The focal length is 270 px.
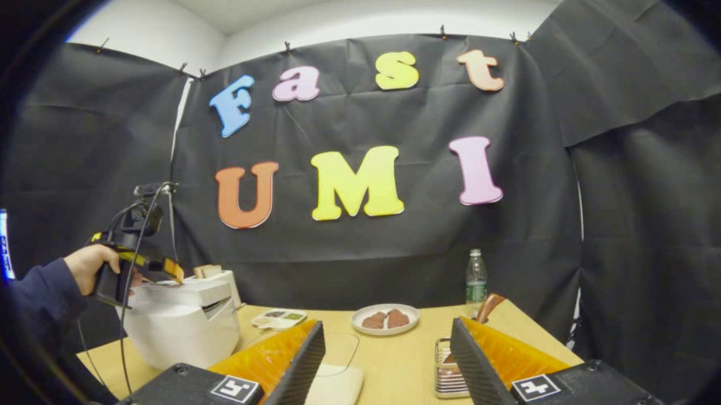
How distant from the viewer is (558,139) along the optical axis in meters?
0.887

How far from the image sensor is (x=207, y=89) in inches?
44.50

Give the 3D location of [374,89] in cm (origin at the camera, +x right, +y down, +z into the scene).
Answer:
(5.4, -58.9, 109.1)

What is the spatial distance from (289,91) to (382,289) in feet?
3.529

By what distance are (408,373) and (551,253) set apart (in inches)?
31.43

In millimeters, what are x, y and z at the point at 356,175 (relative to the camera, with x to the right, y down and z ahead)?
(-19, -123, 1037)

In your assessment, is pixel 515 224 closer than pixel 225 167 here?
Yes

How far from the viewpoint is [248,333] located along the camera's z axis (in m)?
0.633

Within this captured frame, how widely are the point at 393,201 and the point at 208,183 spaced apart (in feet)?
2.743

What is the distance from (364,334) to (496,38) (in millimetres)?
1695

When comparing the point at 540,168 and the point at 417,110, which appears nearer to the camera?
the point at 540,168

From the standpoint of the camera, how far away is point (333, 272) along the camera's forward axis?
3.208ft

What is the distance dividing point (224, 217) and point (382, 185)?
70.0 centimetres

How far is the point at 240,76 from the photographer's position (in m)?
1.135

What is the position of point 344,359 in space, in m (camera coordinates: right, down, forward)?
(-0.045, 0.401, 0.496)

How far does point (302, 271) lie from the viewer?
99.3 centimetres

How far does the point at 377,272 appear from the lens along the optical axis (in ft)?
3.121

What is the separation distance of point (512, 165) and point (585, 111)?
445 millimetres

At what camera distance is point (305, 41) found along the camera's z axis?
1.187m

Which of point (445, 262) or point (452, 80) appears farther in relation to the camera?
point (452, 80)

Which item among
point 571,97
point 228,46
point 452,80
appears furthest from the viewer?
point 228,46

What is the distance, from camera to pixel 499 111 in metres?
0.954

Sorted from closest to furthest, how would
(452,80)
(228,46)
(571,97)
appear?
1. (571,97)
2. (452,80)
3. (228,46)
